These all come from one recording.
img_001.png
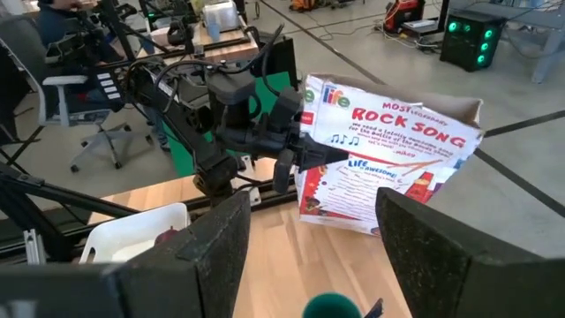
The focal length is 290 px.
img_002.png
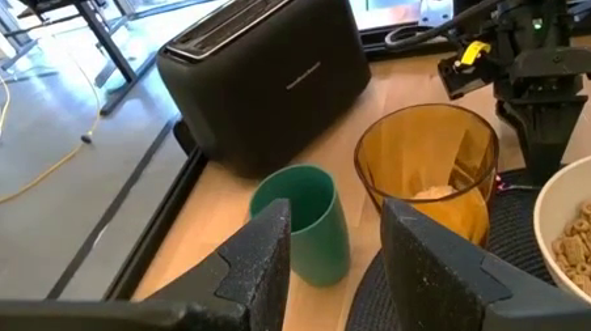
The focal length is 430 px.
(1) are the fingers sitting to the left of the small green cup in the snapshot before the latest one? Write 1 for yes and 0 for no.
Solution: 1
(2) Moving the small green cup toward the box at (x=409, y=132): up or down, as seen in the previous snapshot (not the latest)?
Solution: up
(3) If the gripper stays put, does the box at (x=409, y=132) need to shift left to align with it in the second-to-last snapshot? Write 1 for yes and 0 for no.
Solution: 1
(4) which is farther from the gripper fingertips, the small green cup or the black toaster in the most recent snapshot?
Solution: black toaster
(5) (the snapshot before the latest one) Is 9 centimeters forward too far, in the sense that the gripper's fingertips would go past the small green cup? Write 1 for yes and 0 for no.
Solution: 0
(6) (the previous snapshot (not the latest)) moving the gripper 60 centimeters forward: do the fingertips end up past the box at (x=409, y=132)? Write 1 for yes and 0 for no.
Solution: 1
